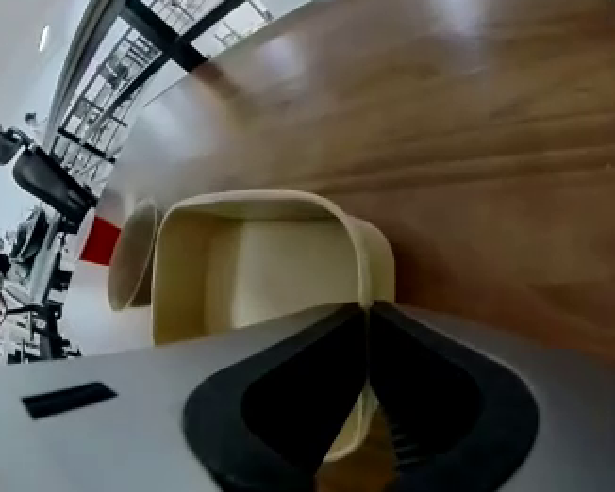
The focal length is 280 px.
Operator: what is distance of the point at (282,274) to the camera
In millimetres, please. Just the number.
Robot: 174
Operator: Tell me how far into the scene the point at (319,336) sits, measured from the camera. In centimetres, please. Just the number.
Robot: 9.5
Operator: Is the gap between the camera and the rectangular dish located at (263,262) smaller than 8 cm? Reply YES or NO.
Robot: NO
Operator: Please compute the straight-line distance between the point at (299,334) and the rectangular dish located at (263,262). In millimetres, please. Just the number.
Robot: 94
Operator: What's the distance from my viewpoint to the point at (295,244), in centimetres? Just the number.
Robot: 16.7
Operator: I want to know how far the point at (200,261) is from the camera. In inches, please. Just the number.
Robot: 8.1
